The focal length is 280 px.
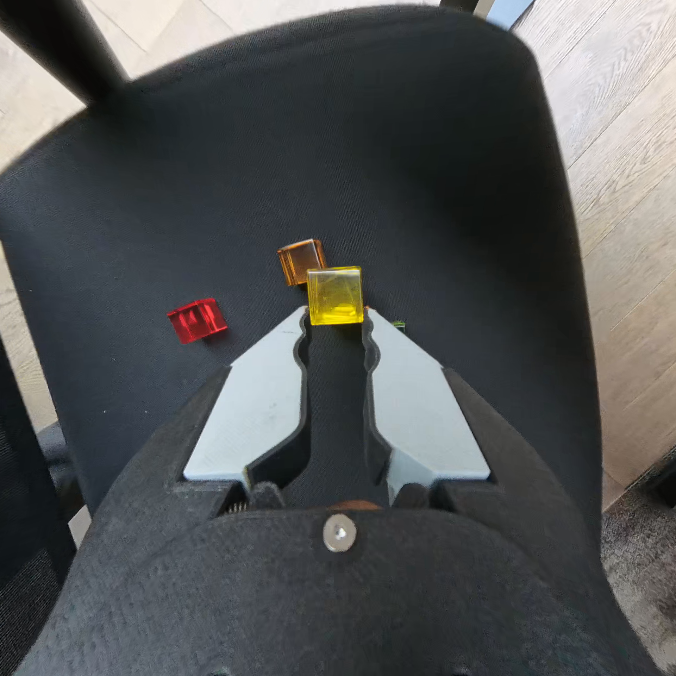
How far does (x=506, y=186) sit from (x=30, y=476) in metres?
0.42

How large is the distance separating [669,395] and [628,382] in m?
0.10

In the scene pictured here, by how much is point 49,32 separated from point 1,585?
1.122 ft

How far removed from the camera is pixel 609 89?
23.28 inches

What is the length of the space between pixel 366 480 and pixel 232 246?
0.20m

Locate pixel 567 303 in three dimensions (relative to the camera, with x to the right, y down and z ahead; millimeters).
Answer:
(167, -25, 206)

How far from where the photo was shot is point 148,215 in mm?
203

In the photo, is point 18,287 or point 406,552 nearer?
point 406,552

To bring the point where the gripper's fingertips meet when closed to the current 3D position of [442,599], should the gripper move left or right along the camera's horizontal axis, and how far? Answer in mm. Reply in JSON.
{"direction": "right", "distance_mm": 16}

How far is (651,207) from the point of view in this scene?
2.026 ft

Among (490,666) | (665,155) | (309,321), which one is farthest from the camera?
(665,155)

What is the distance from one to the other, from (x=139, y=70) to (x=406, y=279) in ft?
2.69

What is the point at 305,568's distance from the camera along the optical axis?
45 mm

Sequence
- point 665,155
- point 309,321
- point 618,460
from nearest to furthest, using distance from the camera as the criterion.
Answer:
point 309,321
point 665,155
point 618,460

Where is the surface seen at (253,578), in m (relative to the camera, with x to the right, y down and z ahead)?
(-0.013, 0.038, 0.044)

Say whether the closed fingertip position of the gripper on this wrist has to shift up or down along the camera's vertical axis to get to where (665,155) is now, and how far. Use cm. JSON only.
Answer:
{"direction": "up", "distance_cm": 37.5}

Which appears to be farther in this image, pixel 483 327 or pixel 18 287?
pixel 18 287

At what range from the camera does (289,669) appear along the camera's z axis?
37 mm

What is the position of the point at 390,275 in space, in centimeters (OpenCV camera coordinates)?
(3.7, -4.4, 20.0)

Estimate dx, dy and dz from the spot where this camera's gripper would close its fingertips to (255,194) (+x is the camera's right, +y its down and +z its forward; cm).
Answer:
(-5.6, -8.4, 4.2)

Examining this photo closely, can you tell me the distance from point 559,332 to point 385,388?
19.2cm

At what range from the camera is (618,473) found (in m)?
0.70

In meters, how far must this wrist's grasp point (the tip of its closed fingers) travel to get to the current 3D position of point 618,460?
0.93

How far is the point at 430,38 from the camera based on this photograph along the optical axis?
0.574 feet

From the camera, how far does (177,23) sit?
0.59 meters

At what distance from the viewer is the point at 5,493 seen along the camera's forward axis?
20.7cm

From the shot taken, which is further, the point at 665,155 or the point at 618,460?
the point at 618,460
